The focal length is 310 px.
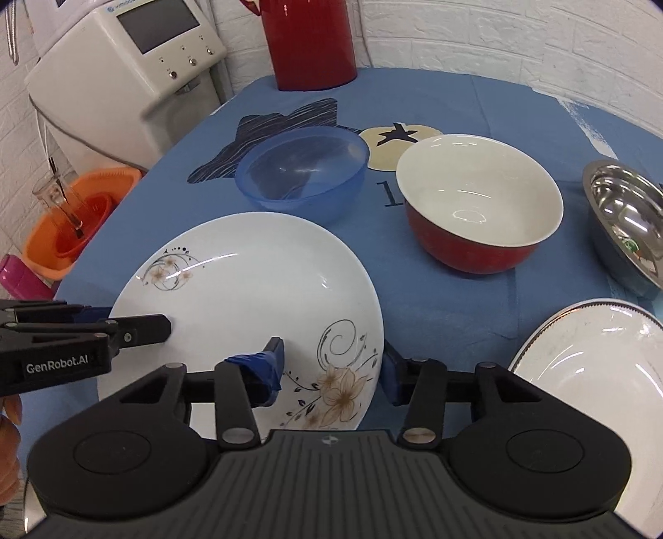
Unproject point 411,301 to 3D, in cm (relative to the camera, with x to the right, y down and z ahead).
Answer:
(4.9, 1.9, 18.6)

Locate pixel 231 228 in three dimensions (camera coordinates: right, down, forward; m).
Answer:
(-0.062, -0.026, 0.183)

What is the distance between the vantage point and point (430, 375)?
0.085 metres

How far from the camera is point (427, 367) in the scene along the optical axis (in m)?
0.090

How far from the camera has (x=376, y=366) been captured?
12.0 centimetres

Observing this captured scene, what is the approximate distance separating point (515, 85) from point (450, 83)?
13.0cm

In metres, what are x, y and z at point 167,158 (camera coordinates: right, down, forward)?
(-0.224, -0.154, 0.362)

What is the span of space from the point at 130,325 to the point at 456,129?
354 millimetres

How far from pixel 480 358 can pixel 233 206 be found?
232 millimetres

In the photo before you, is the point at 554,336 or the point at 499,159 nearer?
the point at 554,336

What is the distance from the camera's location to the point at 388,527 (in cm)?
3.4

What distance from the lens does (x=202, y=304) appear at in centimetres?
17.6

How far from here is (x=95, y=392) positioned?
0.171m

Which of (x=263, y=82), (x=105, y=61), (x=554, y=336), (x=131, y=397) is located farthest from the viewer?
(x=263, y=82)

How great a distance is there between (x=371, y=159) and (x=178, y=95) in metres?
0.419

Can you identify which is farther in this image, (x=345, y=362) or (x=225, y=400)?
(x=345, y=362)

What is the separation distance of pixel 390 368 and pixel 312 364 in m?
0.065

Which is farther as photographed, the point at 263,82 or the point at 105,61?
the point at 263,82

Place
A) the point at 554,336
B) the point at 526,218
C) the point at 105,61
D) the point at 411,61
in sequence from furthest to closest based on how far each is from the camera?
the point at 411,61 > the point at 105,61 > the point at 526,218 > the point at 554,336

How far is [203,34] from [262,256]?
0.538 metres

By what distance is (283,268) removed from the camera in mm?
174

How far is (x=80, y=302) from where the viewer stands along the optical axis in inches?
9.05

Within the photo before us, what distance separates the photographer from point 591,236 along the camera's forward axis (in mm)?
182
